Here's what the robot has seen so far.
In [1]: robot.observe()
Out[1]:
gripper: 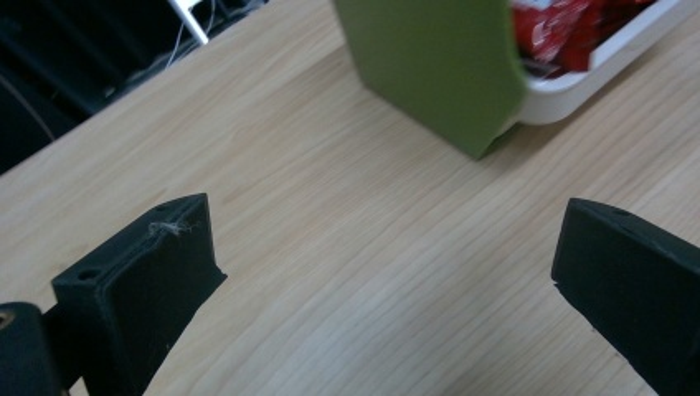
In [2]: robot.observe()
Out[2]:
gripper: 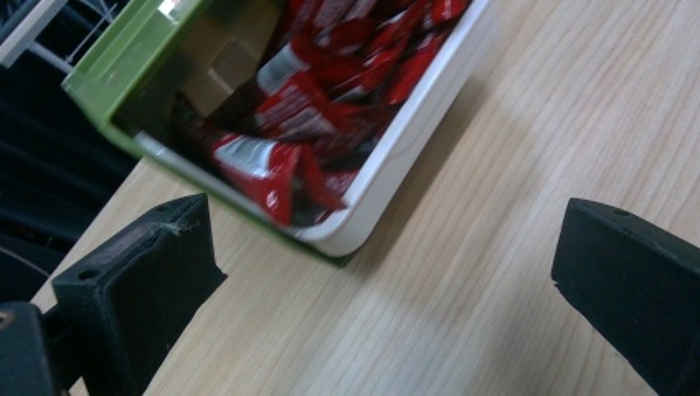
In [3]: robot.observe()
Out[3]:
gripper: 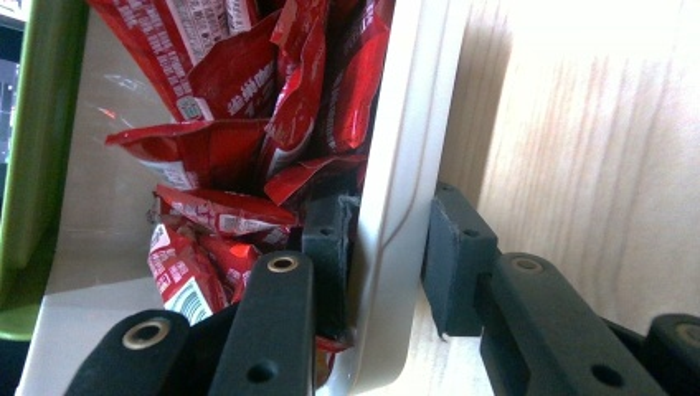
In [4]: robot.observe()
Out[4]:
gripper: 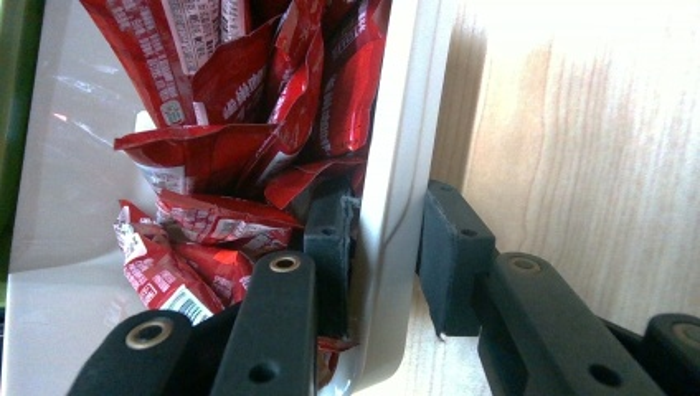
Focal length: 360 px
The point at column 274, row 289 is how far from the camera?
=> It's 2.5 inches away.
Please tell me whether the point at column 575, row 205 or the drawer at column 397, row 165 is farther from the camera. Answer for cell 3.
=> The point at column 575, row 205 is farther.
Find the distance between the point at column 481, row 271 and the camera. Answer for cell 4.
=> Roughly 2.8 inches.
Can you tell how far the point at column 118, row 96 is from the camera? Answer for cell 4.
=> That's 6.2 inches.
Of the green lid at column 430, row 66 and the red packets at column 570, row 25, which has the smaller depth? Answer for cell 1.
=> The red packets, it seems.
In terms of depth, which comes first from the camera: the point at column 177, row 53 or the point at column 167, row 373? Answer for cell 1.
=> The point at column 167, row 373 is the nearer one.
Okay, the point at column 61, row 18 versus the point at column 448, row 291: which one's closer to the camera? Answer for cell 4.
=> That would be the point at column 448, row 291.
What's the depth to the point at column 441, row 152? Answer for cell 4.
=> That's 5.4 inches.
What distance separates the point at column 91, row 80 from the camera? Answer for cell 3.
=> Roughly 4.7 inches.
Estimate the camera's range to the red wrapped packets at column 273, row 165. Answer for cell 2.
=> It's 4.6 inches away.
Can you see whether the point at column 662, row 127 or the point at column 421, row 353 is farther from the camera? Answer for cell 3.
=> The point at column 421, row 353, by depth.
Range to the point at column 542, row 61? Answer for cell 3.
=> I'd estimate 4.5 inches.
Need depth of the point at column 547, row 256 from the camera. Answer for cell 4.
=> Its depth is about 4.1 inches.
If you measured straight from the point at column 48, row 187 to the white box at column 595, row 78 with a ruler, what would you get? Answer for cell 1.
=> Close to 17.1 inches.
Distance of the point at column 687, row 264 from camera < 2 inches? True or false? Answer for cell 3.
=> false
